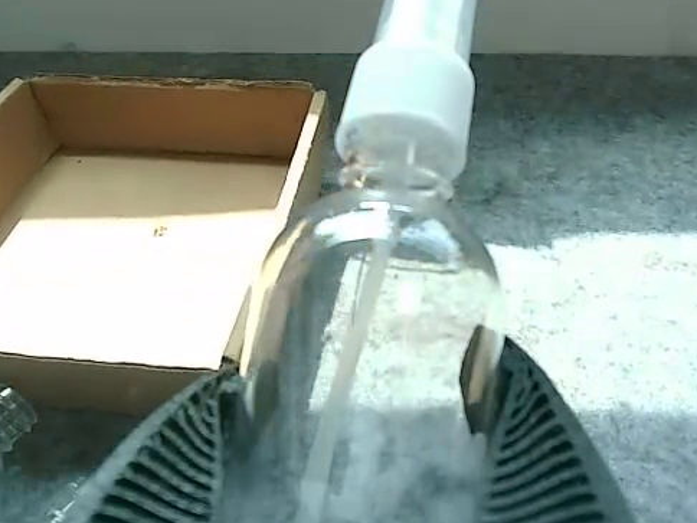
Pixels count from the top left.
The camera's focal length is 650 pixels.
Of the spot at 687,87 and the spot at 219,401, the one with the larger depth is the spot at 687,87.
Measured from the camera, the spot at 533,251 is 29.4 cm away.
Looking through the camera, the spot at 18,16 is about 43.3 cm away.
Out of the spot at 666,12 and the spot at 540,306, the one further from the camera is the spot at 666,12.
The estimated distance from the spot at 687,87 to the spot at 457,245 is 37.5 cm.
Judging by eye, the spot at 457,245 is 10.8 cm from the camera.
